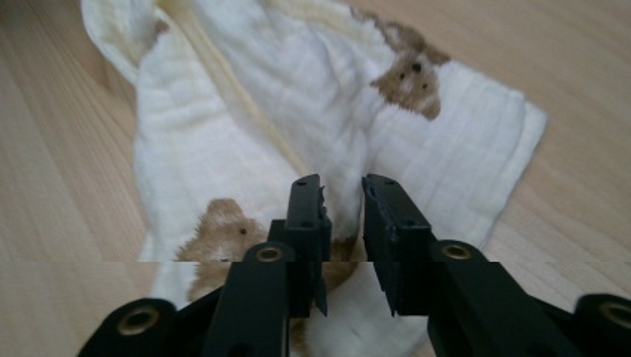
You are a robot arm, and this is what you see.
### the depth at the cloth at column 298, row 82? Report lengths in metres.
0.130 m

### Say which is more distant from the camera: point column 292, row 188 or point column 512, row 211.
Point column 512, row 211

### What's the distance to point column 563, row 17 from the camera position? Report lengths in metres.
0.179 m

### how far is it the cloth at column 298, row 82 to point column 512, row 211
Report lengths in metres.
0.104 m

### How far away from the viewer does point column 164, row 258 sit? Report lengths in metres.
0.121 m

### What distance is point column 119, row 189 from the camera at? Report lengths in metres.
0.148 m

